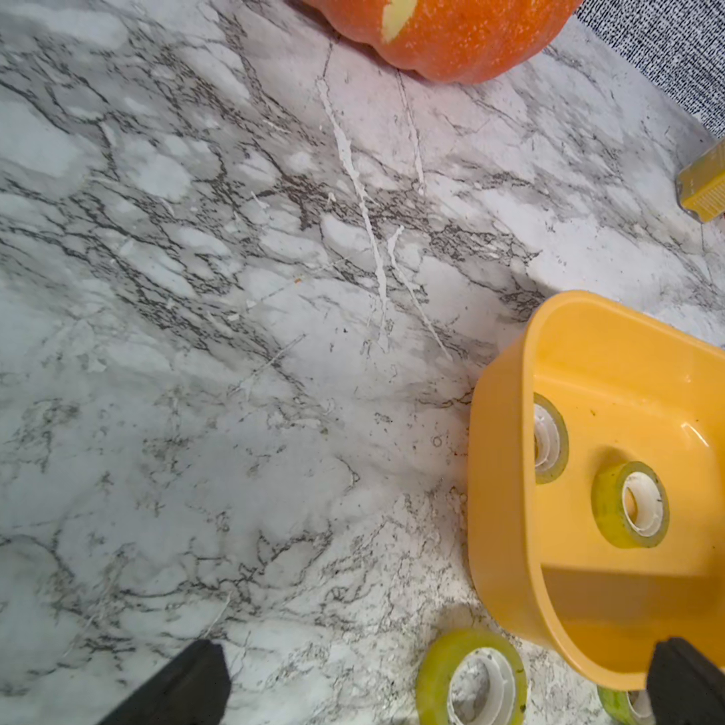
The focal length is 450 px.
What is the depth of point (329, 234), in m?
0.225
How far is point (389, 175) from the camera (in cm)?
25.3
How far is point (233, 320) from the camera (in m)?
0.191
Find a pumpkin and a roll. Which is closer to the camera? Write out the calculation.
Pumpkin: pixel (458, 40), depth ≈ 23.0 cm
Roll: pixel (471, 652), depth ≈ 19.1 cm
Comparison: 19.1 < 23.0
Closer to the camera: roll
